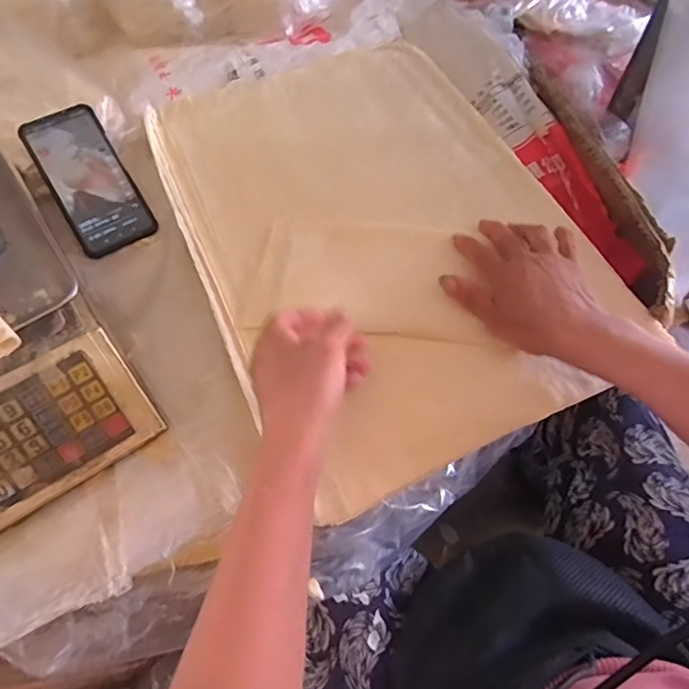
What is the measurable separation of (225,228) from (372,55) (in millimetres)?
292

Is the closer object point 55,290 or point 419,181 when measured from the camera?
point 55,290

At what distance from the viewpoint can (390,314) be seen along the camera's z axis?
1.467ft

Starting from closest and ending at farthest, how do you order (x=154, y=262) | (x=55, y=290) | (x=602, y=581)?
(x=55, y=290) → (x=602, y=581) → (x=154, y=262)

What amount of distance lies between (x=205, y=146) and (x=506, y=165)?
31.5cm

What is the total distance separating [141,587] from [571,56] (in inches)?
27.84

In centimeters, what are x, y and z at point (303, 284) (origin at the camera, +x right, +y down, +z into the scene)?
(-3.7, -5.4, 47.1)

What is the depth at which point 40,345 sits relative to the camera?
0.391m

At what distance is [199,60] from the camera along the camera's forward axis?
626 mm

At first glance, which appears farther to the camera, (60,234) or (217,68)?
(217,68)

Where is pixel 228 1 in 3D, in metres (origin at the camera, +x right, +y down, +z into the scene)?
(-0.141, -0.416, 0.634)

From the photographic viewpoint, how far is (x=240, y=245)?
49.8 cm

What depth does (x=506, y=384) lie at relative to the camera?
0.423 m

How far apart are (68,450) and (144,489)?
0.063 m

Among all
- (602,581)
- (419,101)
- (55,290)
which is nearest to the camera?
(55,290)

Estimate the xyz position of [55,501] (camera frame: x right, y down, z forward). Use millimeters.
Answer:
(-221, 121, 405)

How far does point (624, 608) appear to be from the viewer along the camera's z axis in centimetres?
43.4

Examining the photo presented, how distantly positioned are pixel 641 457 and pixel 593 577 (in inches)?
5.09

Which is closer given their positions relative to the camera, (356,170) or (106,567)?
(106,567)

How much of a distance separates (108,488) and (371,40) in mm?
582

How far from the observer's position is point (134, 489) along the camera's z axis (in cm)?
41.1

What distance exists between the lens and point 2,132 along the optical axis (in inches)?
20.83

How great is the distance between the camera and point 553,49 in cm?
62.2
